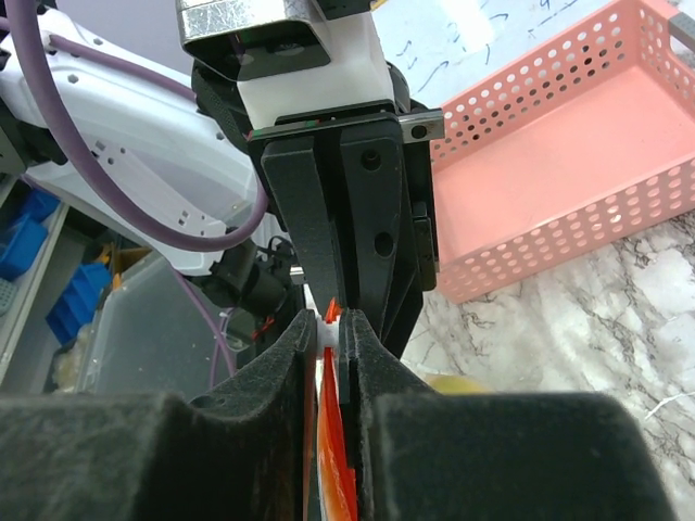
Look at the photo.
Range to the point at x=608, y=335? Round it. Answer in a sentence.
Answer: From the viewpoint of this photo, the point at x=608, y=335 is 35 cm away.
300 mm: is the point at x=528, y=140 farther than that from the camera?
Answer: Yes
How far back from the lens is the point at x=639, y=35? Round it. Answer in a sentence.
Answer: In camera coordinates, the point at x=639, y=35 has a depth of 42 cm.
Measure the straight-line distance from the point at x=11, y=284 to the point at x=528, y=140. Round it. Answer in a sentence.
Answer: The direct distance between the point at x=11, y=284 and the point at x=528, y=140 works out to 240 cm.
